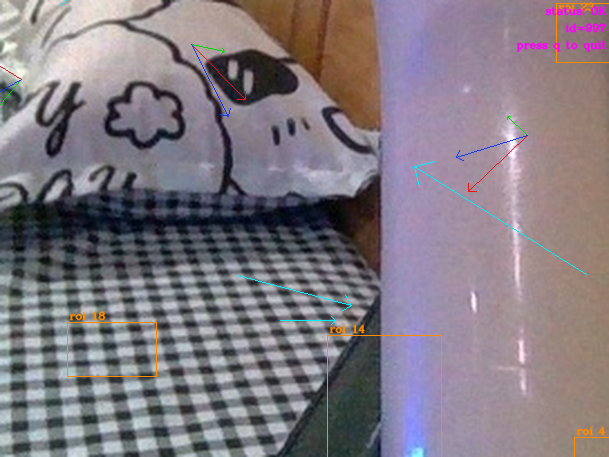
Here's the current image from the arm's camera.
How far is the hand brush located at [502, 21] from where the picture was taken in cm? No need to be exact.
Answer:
8 cm.
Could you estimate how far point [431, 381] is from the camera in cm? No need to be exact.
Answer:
7 cm.
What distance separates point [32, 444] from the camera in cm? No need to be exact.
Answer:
60 cm.
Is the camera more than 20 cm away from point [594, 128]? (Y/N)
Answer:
N.
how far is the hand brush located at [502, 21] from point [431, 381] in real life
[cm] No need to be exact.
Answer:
3 cm.
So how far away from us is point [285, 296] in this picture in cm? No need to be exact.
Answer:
79 cm.
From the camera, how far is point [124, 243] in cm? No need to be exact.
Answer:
85 cm.
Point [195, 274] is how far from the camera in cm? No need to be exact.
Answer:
81 cm.
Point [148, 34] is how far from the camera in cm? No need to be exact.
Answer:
86 cm.
